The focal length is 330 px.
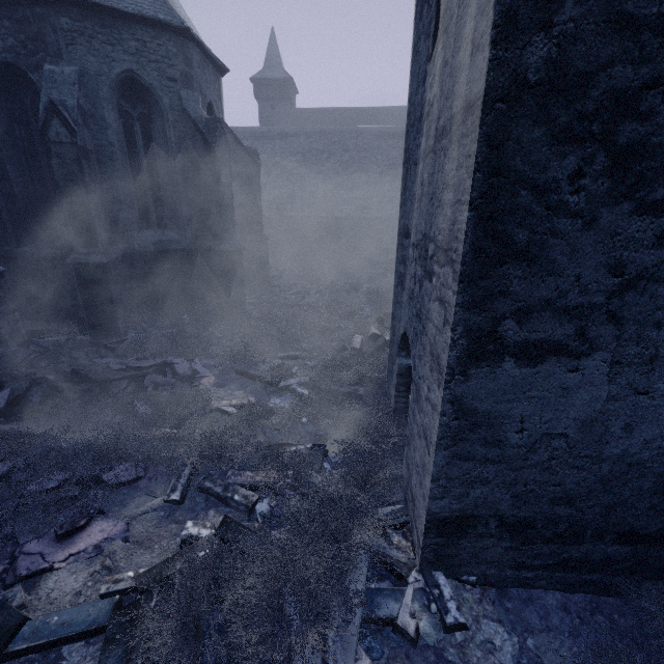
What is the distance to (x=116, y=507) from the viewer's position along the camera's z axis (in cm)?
404

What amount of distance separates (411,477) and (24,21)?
453 inches

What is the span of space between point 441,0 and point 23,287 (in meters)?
10.6

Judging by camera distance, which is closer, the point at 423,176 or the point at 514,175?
the point at 514,175

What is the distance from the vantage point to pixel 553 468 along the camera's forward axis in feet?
9.09

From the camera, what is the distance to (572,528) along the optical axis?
9.75 ft

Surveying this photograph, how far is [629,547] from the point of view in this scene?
3.00 metres

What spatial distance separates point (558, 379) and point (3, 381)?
8006 millimetres

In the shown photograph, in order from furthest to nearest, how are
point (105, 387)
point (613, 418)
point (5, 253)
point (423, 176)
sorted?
1. point (5, 253)
2. point (105, 387)
3. point (423, 176)
4. point (613, 418)

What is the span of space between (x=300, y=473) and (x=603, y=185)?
4078 mm

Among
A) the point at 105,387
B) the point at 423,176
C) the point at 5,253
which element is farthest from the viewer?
the point at 5,253

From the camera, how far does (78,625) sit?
2834 mm

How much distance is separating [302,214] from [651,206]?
2081 centimetres

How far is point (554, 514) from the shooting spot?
9.61ft

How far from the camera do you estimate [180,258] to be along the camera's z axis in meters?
9.50

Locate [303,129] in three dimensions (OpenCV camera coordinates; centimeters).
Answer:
(-217, -1545, 2530)

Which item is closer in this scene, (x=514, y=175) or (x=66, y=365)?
(x=514, y=175)

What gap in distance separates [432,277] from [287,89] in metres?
39.4

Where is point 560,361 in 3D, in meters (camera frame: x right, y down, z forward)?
(1.69, 0.22, 2.46)

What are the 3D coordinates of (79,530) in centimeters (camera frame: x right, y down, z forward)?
(-283, 222, 372)

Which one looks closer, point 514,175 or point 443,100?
point 514,175

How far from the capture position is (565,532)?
299 centimetres

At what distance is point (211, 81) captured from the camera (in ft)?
32.7
